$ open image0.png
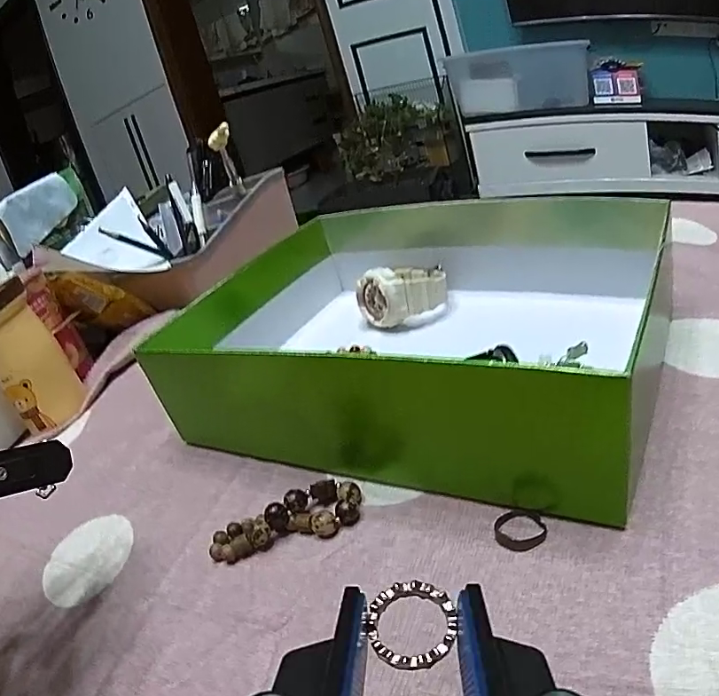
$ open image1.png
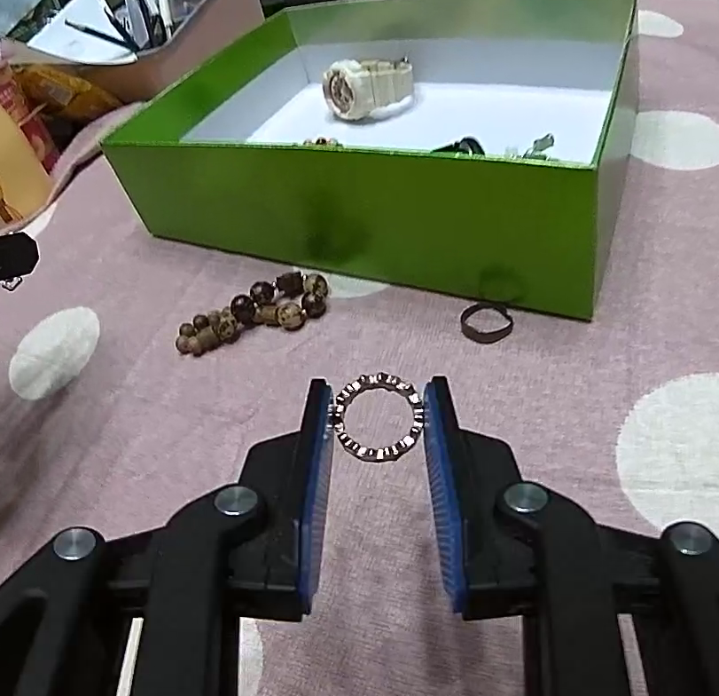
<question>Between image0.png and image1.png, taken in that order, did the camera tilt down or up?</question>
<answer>down</answer>
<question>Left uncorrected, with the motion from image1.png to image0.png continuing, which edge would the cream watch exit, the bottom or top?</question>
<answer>bottom</answer>
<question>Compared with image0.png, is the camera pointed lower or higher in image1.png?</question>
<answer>lower</answer>
